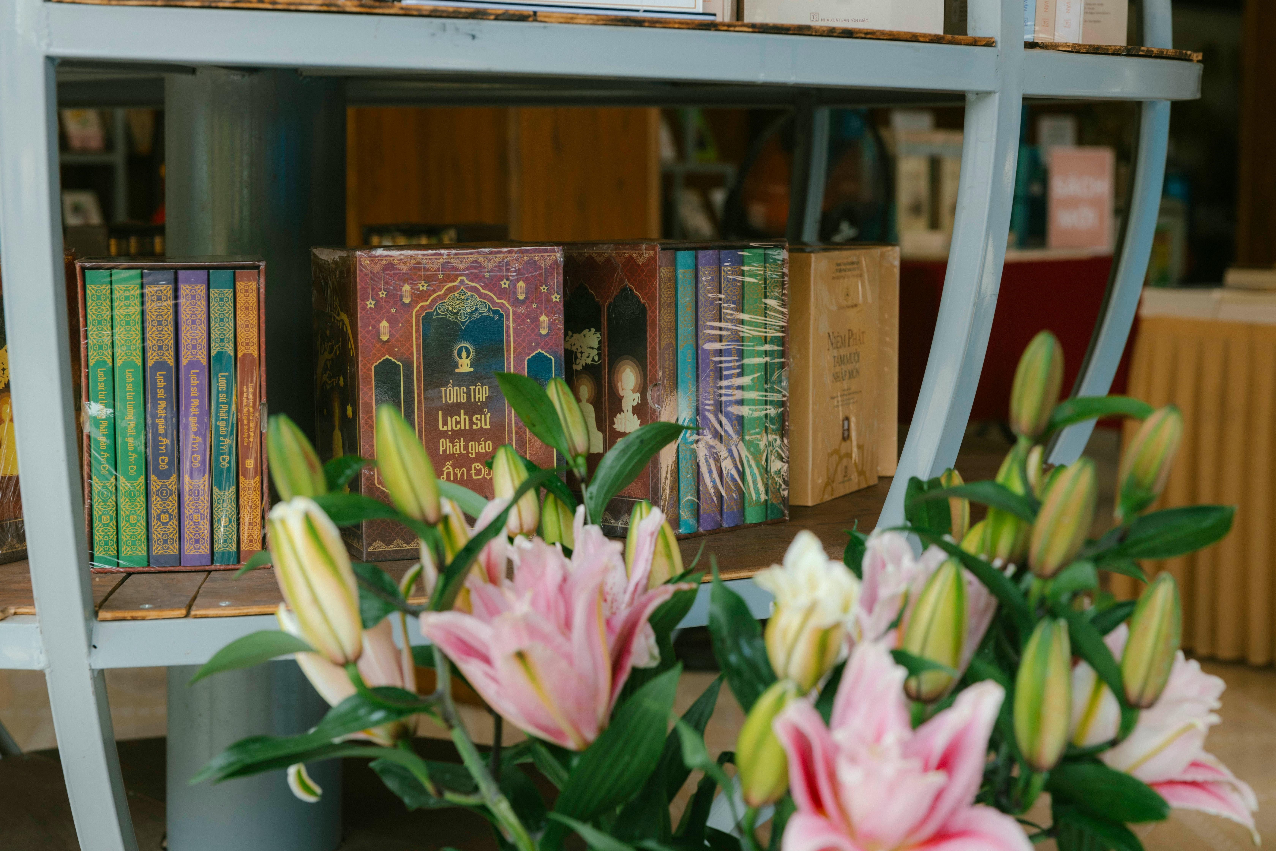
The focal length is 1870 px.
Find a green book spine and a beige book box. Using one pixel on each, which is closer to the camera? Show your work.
Green book spine: at (129, 417), depth ≈ 147.8 cm
Beige book box: at (842, 368), depth ≈ 185.7 cm
Compare the depths: 147.8 < 185.7
Answer: green book spine
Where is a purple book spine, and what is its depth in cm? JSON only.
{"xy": [193, 416], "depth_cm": 148.4}
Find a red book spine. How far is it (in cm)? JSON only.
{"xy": [248, 412], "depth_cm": 149.7}
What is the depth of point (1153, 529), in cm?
109.9
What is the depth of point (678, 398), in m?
1.642
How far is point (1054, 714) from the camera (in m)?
1.019
